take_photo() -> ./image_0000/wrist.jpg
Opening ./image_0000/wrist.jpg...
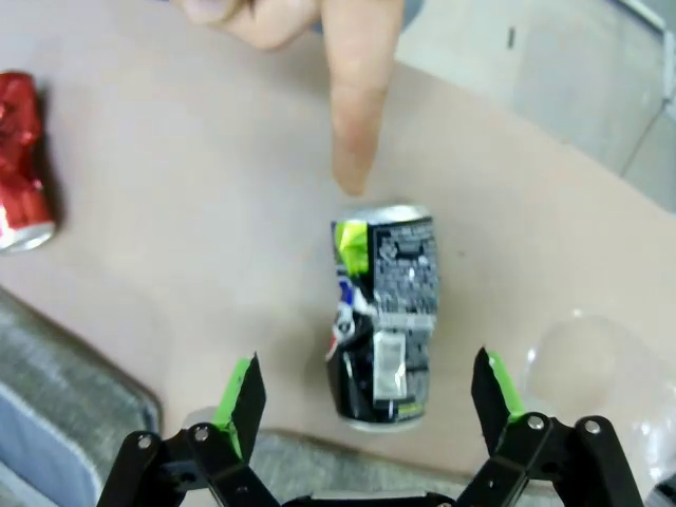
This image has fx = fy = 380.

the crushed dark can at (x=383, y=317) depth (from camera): 7.3 inches
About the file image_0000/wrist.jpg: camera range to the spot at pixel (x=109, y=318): 9.1 inches
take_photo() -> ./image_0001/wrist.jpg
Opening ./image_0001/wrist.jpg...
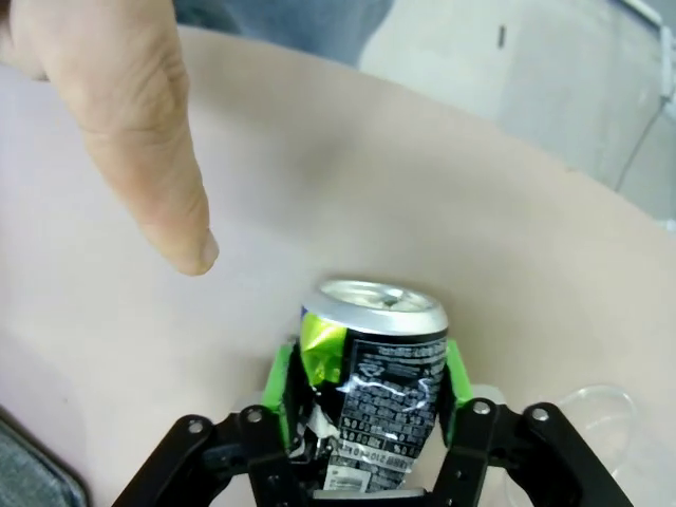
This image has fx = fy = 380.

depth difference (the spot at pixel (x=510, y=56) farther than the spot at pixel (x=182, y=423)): 36.3 inches
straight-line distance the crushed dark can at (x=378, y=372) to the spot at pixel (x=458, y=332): 2.4 inches
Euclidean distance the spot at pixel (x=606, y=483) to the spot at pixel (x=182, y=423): 4.6 inches
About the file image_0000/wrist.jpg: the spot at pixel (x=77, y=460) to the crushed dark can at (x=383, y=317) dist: 11.0 inches
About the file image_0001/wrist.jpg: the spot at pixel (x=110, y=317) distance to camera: 6.4 inches
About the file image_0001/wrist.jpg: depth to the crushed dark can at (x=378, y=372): 4.5 inches
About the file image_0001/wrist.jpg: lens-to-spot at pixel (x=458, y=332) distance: 6.3 inches
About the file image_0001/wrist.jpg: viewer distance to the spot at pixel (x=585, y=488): 2.7 inches
